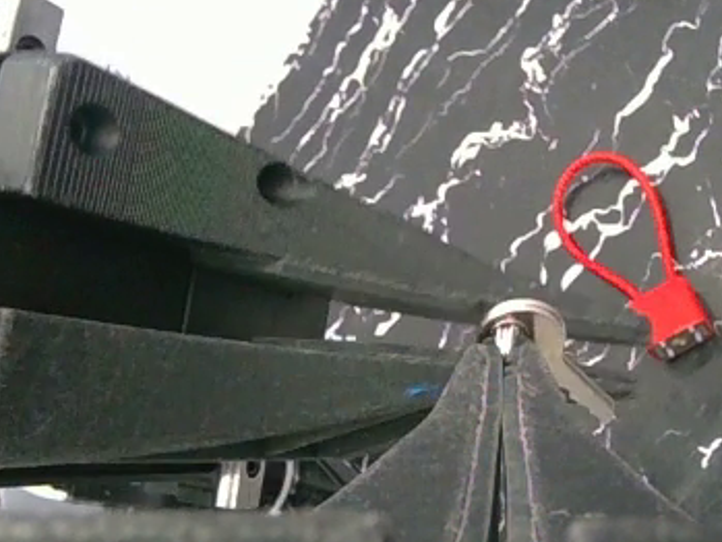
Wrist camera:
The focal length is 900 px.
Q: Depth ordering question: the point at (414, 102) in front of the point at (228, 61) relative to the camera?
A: yes
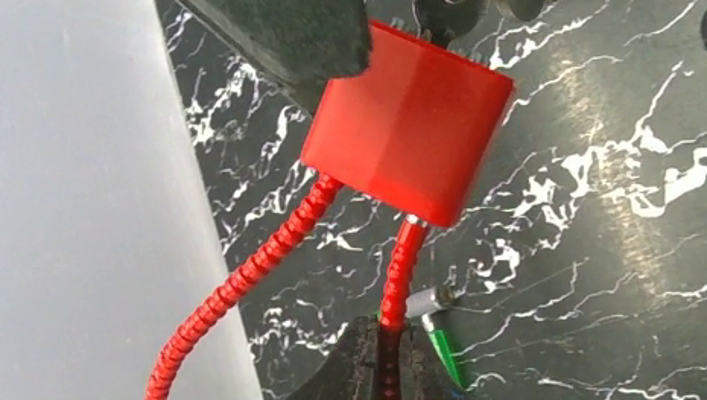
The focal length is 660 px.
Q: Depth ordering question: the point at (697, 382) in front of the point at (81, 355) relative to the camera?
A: yes
